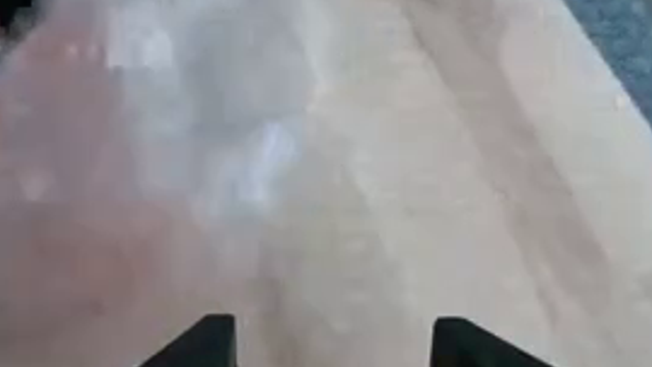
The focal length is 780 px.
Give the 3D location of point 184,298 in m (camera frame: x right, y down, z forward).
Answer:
(-0.045, 0.036, 0.245)

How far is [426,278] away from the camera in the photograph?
247 mm

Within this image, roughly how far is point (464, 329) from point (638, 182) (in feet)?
0.602

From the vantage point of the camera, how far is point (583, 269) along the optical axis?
24.7cm

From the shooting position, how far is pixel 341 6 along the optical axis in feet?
1.034

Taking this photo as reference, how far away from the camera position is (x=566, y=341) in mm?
234

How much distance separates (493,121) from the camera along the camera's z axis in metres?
0.280

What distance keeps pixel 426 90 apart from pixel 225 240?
3.64 inches

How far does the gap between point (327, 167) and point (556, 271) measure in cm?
8.2

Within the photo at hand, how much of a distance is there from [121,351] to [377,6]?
16.6 centimetres

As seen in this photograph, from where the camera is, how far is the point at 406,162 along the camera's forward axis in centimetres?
27.2

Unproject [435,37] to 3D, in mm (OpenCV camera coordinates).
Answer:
(41, -55, 303)

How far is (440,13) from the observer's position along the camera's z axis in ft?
1.020

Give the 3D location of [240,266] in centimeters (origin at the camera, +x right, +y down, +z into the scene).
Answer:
(-2.8, 2.7, 25.1)

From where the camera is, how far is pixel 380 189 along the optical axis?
0.266 m

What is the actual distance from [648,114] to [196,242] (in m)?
0.161

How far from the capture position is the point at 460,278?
0.809ft

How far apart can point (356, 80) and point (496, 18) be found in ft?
0.202
